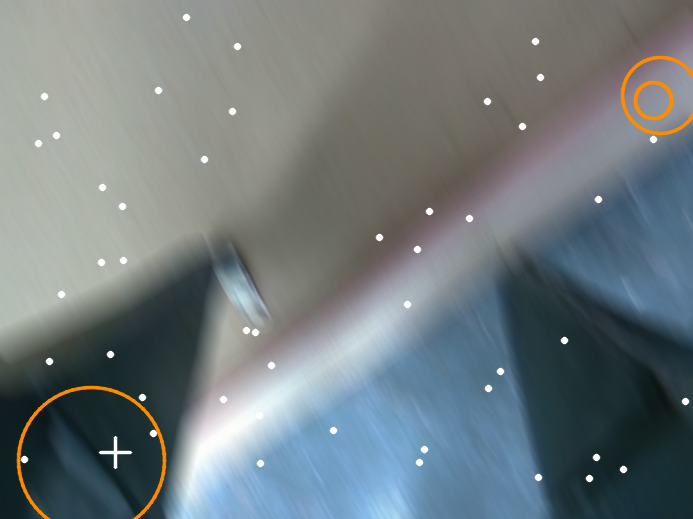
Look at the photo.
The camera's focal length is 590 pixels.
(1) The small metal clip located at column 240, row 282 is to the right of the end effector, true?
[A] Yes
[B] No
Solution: B
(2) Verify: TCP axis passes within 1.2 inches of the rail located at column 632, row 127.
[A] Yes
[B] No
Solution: B
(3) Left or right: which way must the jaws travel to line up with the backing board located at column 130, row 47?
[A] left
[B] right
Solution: A
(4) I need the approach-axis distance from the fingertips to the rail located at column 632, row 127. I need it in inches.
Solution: 0.4 inches
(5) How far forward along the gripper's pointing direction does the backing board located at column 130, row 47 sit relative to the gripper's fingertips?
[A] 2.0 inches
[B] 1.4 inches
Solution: B
